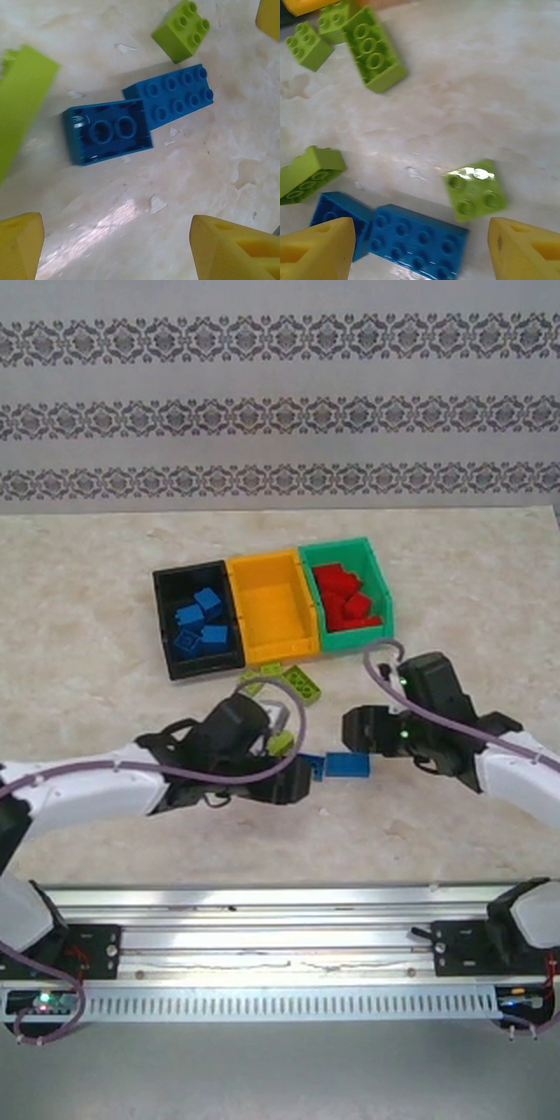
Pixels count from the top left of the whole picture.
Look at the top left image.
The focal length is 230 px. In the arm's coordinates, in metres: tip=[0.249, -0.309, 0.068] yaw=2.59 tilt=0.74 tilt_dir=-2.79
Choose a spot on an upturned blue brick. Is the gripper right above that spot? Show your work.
Upturned blue brick: at (108, 131)
Where the gripper would land: (73, 205)
Gap right in the image ≈ 0.012 m
Gap up in the image ≈ 0.044 m
Image right, in the arm's axes = (cos(yaw), sin(yaw)) = (cos(2.59), sin(2.59)) = (-0.852, 0.524)
Image up, in the arm's axes = (-sin(yaw), cos(yaw)) = (-0.524, -0.852)
Move = gap right × image right + gap up × image up = 0.012 × (-0.852, 0.524) + 0.044 × (-0.524, -0.852) = (-0.033, -0.031) m
Target = tip + move = (0.249, -0.309) + (-0.033, -0.031) = (0.216, -0.340) m
Distance to move = √((-0.033)² + (-0.031)²) = 0.045 m
Lined up (within 0.02 m)? 0.045 ≥ 0.02, so no
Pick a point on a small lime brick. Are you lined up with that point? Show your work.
Small lime brick: at (182, 30)
Where the gripper would land: (73, 205)
Gap right in the image ≈ 0.070 m
Gap up in the image ≈ 0.122 m
Image right, in the arm's axes = (cos(yaw), sin(yaw)) = (cos(2.59), sin(2.59)) = (-0.852, 0.524)
Image up, in the arm's axes = (-sin(yaw), cos(yaw)) = (-0.524, -0.852)
Move = gap right × image right + gap up × image up = 0.070 × (-0.852, 0.524) + 0.122 × (-0.524, -0.852) = (-0.124, -0.067) m
Target = tip + move = (0.249, -0.309) + (-0.124, -0.067) = (0.125, -0.376) m
Distance to move = √((-0.124)² + (-0.067)²) = 0.141 m
Lined up (within 0.02 m)? 0.141 ≥ 0.02, so no
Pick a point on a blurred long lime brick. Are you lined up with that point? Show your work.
Blurred long lime brick: at (2, 116)
Where the gripper would land: (73, 205)
Gap right in the image ≈ -0.043 m
Gap up in the image ≈ 0.044 m
Image right, in the arm's axes = (cos(yaw), sin(yaw)) = (cos(2.59), sin(2.59)) = (-0.852, 0.524)
Image up, in the arm's axes = (-sin(yaw), cos(yaw)) = (-0.524, -0.852)
Move = gap right × image right + gap up × image up = -0.043 × (-0.852, 0.524) + 0.044 × (-0.524, -0.852) = (0.014, -0.060) m
Target = tip + move = (0.249, -0.309) + (0.014, -0.060) = (0.263, -0.369) m
Distance to move = √(0.014² + (-0.060)²) = 0.062 m
Lined up (within 0.02 m)? 0.062 ≥ 0.02, so no
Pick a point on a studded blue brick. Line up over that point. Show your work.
Studded blue brick: at (175, 95)
Where the gripper would land: (73, 205)
Gap right in the image ≈ 0.062 m
Gap up in the image ≈ 0.072 m
Image right, in the arm's axes = (cos(yaw), sin(yaw)) = (cos(2.59), sin(2.59)) = (-0.852, 0.524)
Image up, in the arm's axes = (-sin(yaw), cos(yaw)) = (-0.524, -0.852)
Move = gap right × image right + gap up × image up = 0.062 × (-0.852, 0.524) + 0.072 × (-0.524, -0.852) = (-0.091, -0.029) m
Target = tip + move = (0.249, -0.309) + (-0.091, -0.029) = (0.158, -0.338) m
Distance to move = √((-0.091)² + (-0.029)²) = 0.096 m
Lined up to begin with (within 0.02 m)? 0.096 ≥ 0.02, so no
